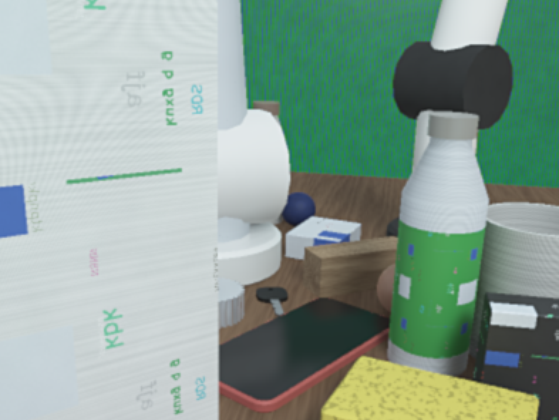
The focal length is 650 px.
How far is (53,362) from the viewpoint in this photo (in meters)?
0.252

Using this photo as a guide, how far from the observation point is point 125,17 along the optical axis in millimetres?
238

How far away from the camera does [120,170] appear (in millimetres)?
250

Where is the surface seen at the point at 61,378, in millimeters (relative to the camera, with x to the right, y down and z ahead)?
(-86, 66, 256)

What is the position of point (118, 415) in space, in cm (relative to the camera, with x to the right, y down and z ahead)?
(-6.9, 8.7, 27.5)

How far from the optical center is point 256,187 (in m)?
0.563

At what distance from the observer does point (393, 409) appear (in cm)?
32.6

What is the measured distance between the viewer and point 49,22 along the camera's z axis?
0.734 feet

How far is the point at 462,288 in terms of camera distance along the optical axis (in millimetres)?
409

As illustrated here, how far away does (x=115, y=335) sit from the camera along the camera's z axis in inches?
10.45

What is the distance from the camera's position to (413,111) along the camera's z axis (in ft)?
2.013

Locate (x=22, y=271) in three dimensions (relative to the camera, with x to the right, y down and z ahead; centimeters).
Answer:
(-9.3, 2.2, 23.7)

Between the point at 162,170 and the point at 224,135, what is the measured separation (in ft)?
0.975
